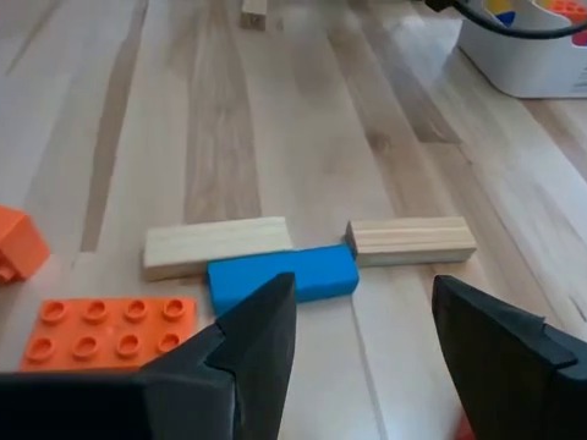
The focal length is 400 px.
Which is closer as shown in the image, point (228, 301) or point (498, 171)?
point (228, 301)

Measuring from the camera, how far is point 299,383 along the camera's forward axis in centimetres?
18.4

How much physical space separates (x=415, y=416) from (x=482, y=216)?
0.15m

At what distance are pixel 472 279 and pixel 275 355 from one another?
18.3 cm

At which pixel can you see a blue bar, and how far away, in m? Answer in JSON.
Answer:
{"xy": [319, 268], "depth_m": 0.208}

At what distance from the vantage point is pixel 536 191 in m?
0.29

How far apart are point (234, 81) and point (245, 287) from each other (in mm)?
209

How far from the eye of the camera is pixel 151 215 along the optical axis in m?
0.24

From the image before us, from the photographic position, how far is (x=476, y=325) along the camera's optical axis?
0.245 feet

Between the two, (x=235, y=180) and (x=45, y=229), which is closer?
(x=45, y=229)

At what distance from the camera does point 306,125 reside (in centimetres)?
31.2

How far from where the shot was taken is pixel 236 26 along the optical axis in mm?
406

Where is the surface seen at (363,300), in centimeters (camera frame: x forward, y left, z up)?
(21.5, -3.9, -4.4)

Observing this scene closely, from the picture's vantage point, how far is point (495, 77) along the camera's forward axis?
37.3cm

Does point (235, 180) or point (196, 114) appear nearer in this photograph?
point (235, 180)

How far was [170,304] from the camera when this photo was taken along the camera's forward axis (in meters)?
0.18

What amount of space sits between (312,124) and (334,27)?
0.18 m

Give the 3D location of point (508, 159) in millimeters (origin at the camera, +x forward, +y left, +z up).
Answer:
(308, -175, 49)
